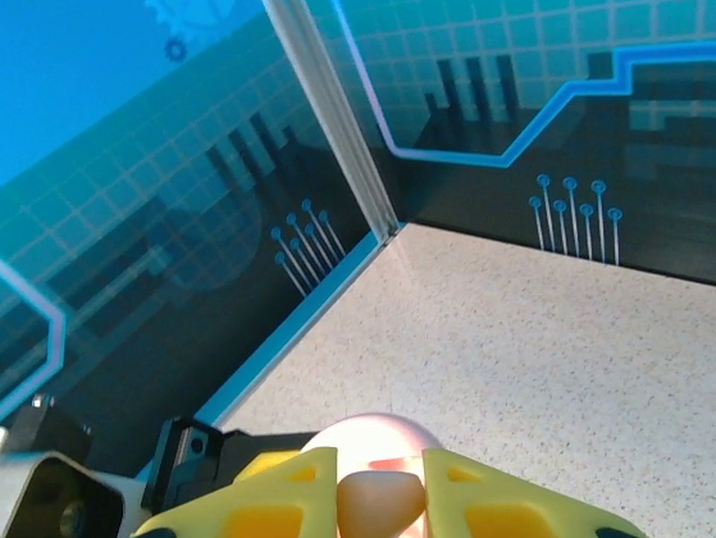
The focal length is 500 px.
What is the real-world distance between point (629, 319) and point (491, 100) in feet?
1.057

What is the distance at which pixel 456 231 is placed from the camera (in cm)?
85.8

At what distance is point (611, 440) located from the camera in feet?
1.659

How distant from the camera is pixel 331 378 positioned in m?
0.721

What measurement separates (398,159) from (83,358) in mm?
549

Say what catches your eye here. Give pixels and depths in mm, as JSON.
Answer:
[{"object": "pale pink earbud", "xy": [379, 504], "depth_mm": 87}]

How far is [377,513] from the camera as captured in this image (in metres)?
0.086

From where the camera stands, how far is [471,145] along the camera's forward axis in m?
0.706

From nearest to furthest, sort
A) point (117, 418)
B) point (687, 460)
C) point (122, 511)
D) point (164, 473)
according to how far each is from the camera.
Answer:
1. point (122, 511)
2. point (164, 473)
3. point (687, 460)
4. point (117, 418)

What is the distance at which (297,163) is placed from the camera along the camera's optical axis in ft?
2.699

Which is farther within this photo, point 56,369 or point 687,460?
point 56,369

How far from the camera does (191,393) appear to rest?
2.560ft

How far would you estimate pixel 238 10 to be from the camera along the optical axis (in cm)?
70.0

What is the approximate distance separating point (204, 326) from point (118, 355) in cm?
12.7

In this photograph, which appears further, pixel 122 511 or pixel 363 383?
pixel 363 383

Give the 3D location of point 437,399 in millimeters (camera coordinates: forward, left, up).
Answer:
(625, -100, -164)

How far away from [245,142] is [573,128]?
17.75 inches

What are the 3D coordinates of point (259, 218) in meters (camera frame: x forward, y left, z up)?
(0.796, 0.154, 0.079)
